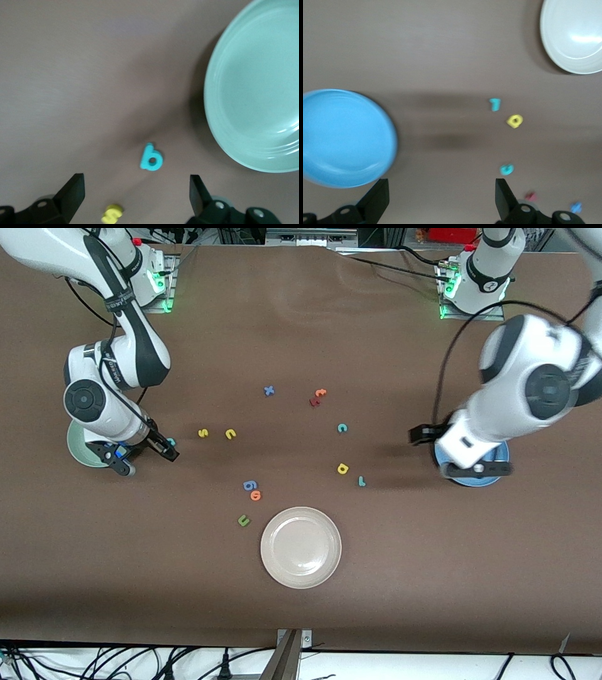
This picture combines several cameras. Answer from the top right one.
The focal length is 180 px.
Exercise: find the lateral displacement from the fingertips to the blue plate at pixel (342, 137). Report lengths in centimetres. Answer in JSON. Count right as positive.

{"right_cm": -20.9}

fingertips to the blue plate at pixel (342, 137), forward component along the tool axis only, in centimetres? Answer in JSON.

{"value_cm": 19.0}

